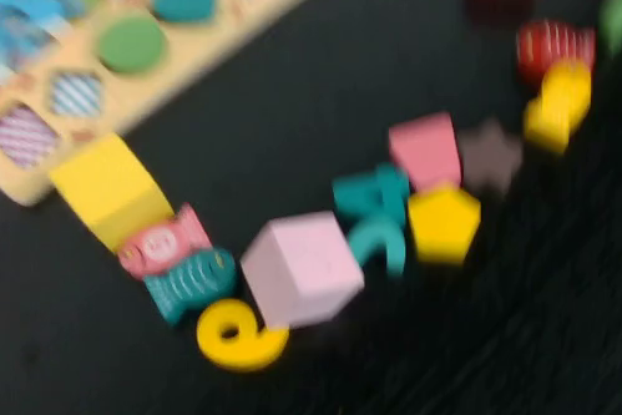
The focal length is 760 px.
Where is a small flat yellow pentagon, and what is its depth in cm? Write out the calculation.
Position in the image: (445, 223)
Endpoints: (444, 187), (444, 263)
Span in the image = 263 − 187 = 76 px
True span ≈ 3.6 cm
Distance = focal length × true span ÷ span in the image = 760 × 3.6 ÷ 76 = 36.0 cm
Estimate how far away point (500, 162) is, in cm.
37.9
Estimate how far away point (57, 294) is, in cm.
36.1
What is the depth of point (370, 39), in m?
0.413
